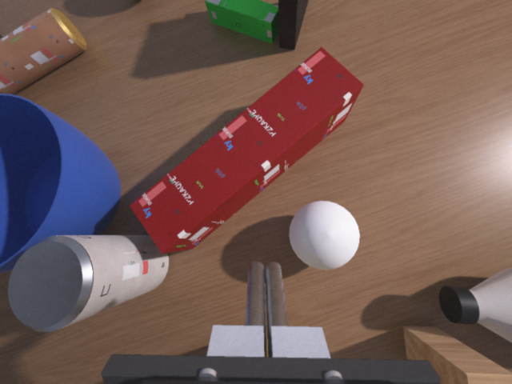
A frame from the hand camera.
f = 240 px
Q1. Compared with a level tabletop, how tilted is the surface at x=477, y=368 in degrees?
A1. 90 degrees

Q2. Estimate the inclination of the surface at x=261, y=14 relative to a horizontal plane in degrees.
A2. 0 degrees

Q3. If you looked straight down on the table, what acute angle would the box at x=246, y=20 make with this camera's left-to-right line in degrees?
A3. 27 degrees

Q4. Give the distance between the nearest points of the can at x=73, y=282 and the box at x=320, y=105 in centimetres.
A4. 2.4 cm

